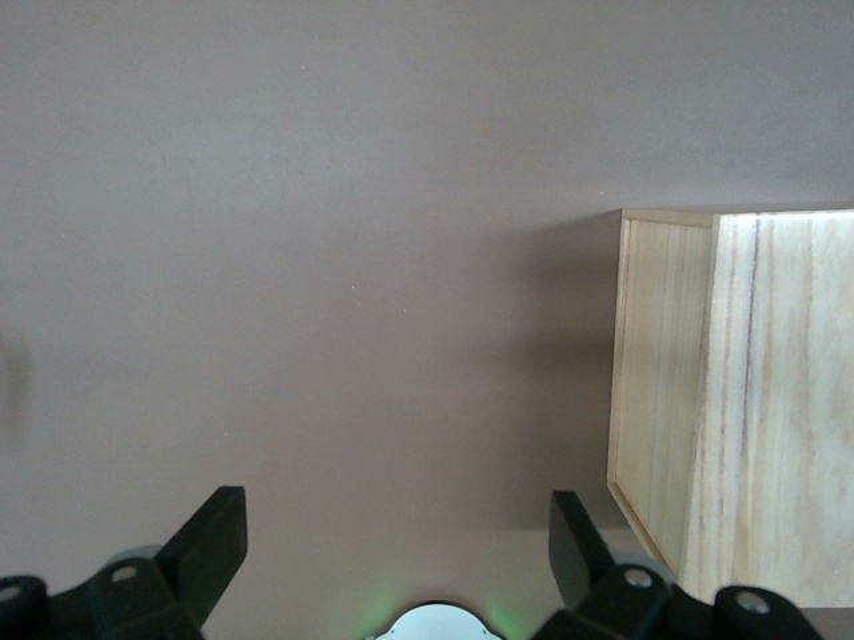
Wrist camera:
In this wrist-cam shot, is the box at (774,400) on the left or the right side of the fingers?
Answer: right
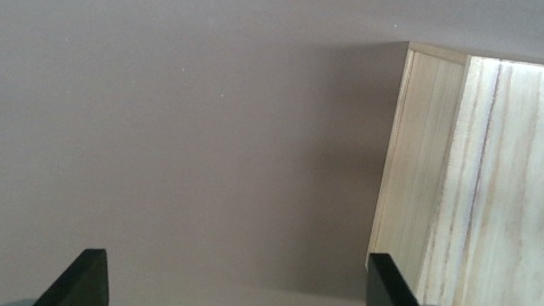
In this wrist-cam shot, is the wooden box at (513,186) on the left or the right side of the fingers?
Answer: right
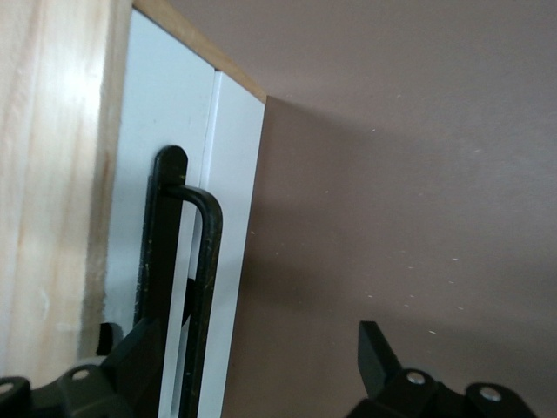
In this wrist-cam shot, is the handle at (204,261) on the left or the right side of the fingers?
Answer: left
